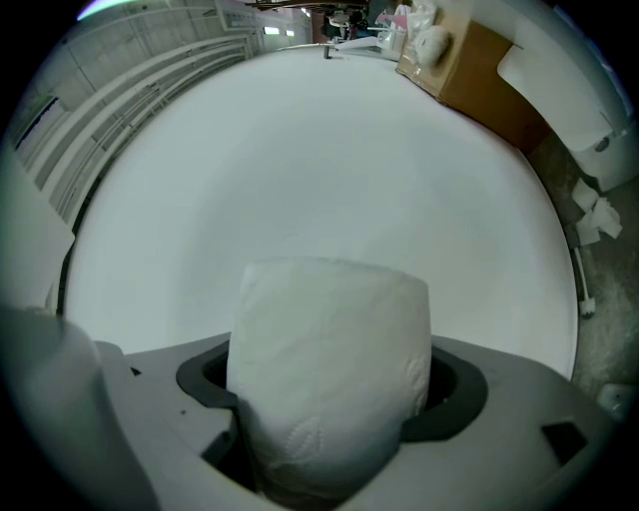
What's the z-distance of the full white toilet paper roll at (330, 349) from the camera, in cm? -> 5.6
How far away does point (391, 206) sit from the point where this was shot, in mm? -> 147
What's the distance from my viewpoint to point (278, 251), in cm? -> 13.7
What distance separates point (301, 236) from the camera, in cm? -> 14.0
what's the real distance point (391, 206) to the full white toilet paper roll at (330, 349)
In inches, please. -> 5.8
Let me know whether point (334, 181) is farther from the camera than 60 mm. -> Yes
